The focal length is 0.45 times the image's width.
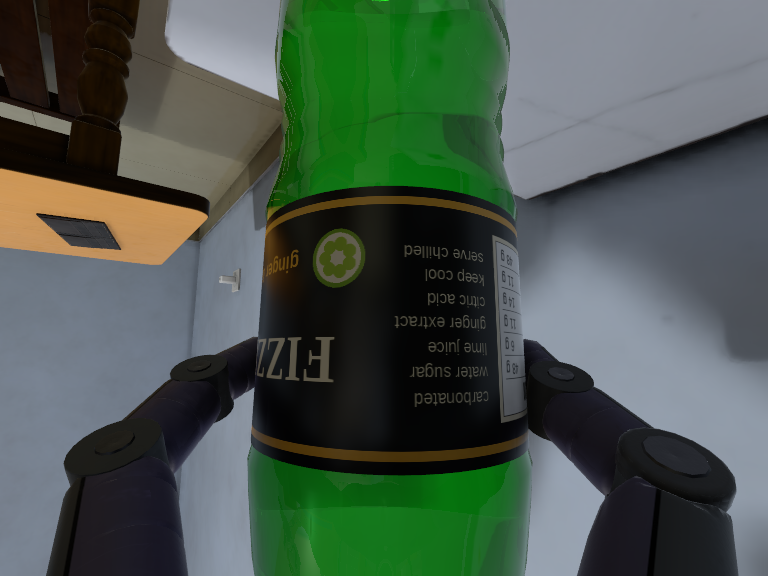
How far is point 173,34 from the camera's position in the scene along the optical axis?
0.637 ft

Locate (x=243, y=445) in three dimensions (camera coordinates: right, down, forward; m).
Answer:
(-0.454, 0.509, 1.171)

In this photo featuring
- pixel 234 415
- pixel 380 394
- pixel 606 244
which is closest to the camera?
pixel 380 394

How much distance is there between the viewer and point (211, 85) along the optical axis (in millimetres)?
980

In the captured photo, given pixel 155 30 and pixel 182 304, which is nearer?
pixel 155 30

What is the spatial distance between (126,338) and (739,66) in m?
2.269

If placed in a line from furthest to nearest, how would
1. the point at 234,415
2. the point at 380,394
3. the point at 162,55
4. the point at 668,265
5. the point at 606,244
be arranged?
1. the point at 234,415
2. the point at 162,55
3. the point at 606,244
4. the point at 668,265
5. the point at 380,394

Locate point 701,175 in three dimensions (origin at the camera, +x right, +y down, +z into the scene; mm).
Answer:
(268, -95, 306)

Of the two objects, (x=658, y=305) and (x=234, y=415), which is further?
(x=234, y=415)

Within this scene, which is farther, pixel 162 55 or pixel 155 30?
pixel 162 55

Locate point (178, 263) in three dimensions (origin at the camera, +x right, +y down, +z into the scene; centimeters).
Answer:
(-115.3, -13.8, 203.2)

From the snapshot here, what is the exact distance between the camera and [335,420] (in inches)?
3.23

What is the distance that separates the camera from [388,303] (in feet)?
0.278

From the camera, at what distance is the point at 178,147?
4.242 ft

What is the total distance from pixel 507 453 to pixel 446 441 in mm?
19

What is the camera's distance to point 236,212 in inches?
59.87

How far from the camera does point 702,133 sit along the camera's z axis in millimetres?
283

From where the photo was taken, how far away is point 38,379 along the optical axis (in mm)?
1636

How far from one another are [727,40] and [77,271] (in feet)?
7.534

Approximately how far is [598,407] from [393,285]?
0.060 m

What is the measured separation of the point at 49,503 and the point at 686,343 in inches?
92.96

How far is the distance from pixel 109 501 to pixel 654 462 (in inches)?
4.07

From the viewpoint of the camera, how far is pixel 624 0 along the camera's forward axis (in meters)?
0.174
